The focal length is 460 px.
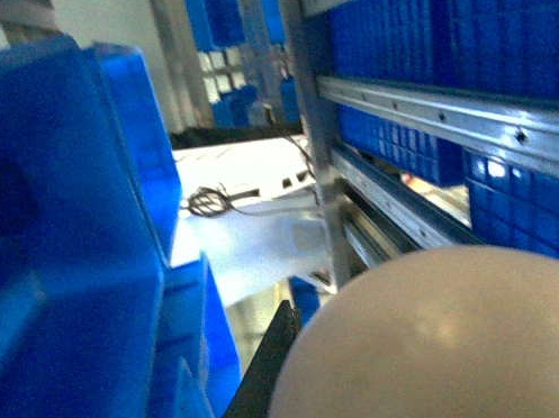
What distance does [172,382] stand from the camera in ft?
2.01

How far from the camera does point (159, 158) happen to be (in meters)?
1.05

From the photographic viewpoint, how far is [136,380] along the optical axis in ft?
1.48

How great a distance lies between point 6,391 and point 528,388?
555 mm

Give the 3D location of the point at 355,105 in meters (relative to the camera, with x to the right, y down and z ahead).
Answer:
(0.122, -0.165, 0.725)

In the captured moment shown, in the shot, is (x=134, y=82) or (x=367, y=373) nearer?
(x=367, y=373)

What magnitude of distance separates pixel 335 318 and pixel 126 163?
0.55 meters

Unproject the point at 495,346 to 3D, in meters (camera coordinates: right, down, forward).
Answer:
(0.034, 0.022, 0.070)

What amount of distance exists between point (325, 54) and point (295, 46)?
66mm

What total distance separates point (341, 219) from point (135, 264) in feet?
1.91

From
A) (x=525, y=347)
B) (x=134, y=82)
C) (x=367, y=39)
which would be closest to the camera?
(x=525, y=347)

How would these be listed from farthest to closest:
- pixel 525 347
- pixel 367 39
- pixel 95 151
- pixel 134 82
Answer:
pixel 134 82, pixel 367 39, pixel 95 151, pixel 525 347

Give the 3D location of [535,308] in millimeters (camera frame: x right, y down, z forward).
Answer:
(42, 16, 74)

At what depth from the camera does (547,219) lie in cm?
39.5

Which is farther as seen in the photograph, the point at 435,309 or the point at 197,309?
the point at 197,309

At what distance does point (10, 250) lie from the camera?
0.57 metres

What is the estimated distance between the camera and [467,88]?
1.543 feet

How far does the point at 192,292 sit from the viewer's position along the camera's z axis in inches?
36.09

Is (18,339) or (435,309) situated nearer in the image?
(435,309)

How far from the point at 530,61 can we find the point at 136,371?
0.46m

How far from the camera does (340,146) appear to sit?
3.244 feet

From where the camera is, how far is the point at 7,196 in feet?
1.79
